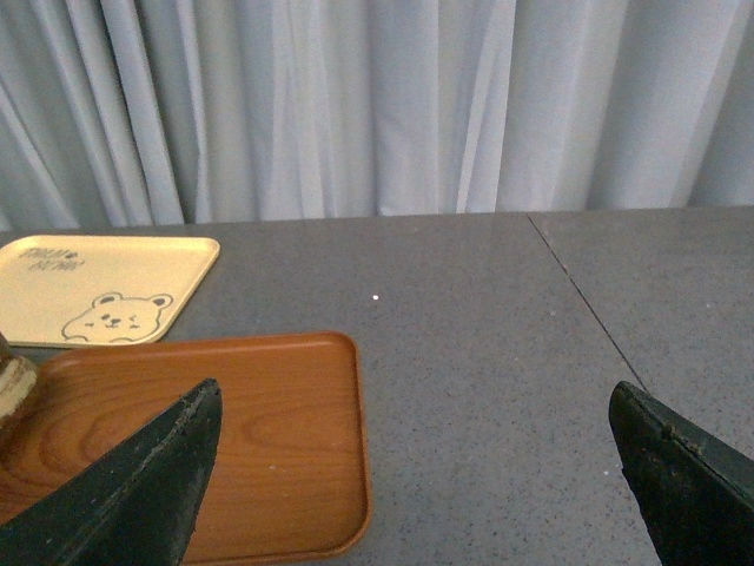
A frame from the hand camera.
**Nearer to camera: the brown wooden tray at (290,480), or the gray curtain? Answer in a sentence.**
The nearer to the camera, of the brown wooden tray at (290,480) and the gray curtain, is the brown wooden tray.

